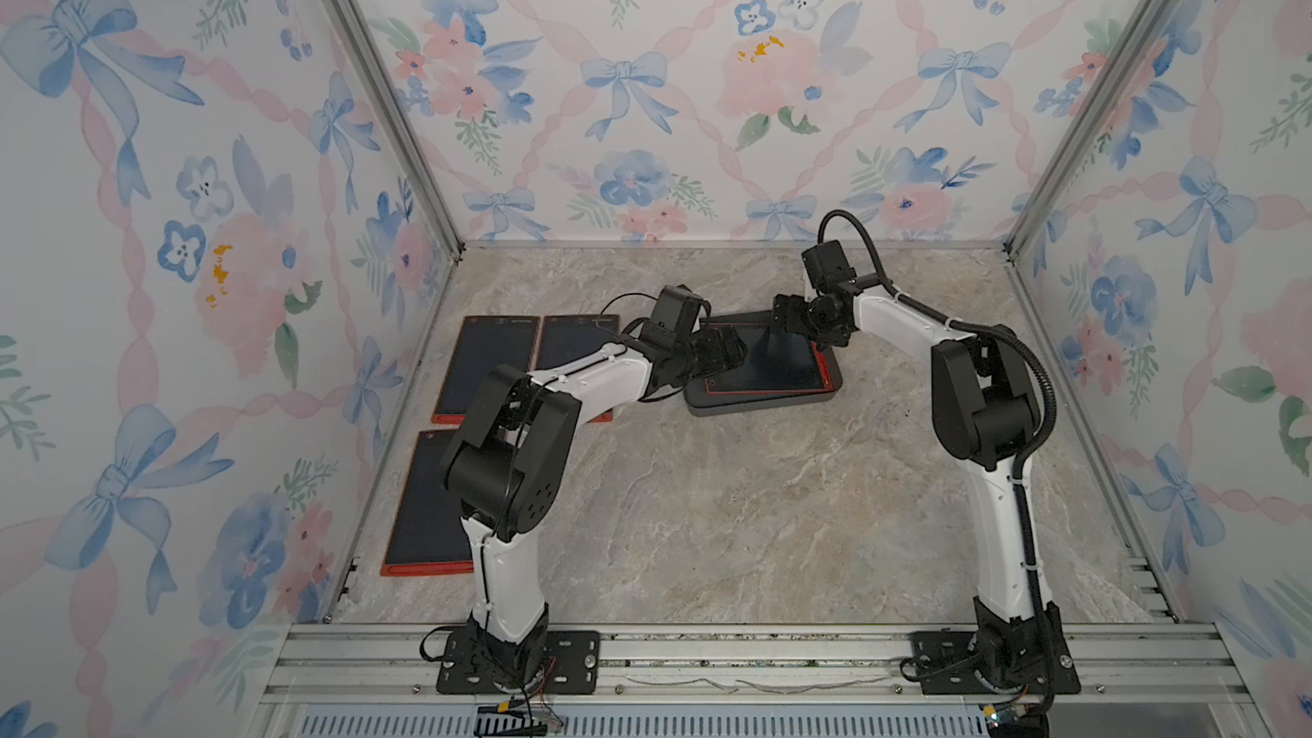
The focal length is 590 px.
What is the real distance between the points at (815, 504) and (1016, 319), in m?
0.561
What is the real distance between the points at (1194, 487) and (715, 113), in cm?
91.4
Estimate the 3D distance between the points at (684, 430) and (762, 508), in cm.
17.6
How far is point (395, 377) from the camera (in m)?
1.054
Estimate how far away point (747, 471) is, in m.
0.924
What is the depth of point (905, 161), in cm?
111.4
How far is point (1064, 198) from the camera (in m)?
1.117
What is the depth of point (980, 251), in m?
1.225
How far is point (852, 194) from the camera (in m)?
1.172
